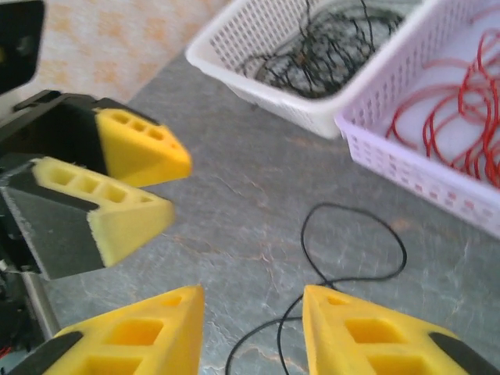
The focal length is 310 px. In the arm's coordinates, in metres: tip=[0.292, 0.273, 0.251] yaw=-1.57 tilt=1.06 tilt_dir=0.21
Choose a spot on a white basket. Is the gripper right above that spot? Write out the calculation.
White basket: pixel (273, 98)
Spot straight below the gripper: (340, 352)
Error right in the picture ≈ -0.022 m
Error up in the picture ≈ 0.229 m
Picture right, in the arm's axes = (cos(yaw), sin(yaw)) = (cos(-1.57), sin(-1.57)) = (0.001, -1.000)
Picture up, in the arm's axes = (-sin(yaw), cos(yaw)) = (1.000, 0.001)
Move = error right * picture right + error up * picture up = -0.022 * (0.001, -1.000) + 0.229 * (1.000, 0.001) = (0.229, 0.022) m
Goal = tip + move = (0.292, 0.273) + (0.229, 0.022) = (0.521, 0.295) m
Length of the move = sqrt(0.229^2 + 0.022^2) = 0.230 m
Lined up (within 0.02 m)? 0.230 >= 0.02, so no
